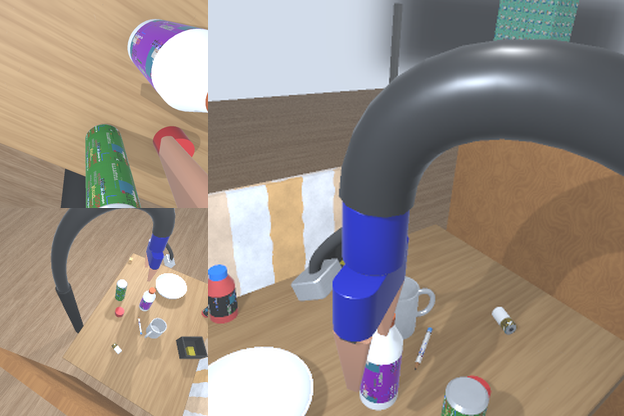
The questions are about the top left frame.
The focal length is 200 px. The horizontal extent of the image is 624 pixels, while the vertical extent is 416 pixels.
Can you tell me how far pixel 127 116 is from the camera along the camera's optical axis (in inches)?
11.39

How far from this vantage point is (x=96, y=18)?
0.227 meters

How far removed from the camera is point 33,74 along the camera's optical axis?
0.249 meters

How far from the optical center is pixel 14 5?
0.696ft

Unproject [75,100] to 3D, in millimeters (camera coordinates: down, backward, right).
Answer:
(-4, -271, -39)

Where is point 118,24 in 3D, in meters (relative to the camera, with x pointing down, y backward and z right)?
(-0.091, -0.232, 0.017)

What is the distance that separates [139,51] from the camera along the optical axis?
7.57 inches

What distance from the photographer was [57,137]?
0.295 metres

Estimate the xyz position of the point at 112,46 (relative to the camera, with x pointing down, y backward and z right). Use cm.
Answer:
(-6.9, -24.3, 1.0)

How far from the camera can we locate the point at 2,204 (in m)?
1.314

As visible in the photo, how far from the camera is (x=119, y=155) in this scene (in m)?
0.234

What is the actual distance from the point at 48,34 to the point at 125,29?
0.295ft

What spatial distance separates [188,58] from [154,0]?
5.06 inches

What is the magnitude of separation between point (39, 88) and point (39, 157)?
0.115m

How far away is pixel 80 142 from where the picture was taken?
30.2 centimetres

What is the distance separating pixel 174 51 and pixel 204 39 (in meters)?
0.018
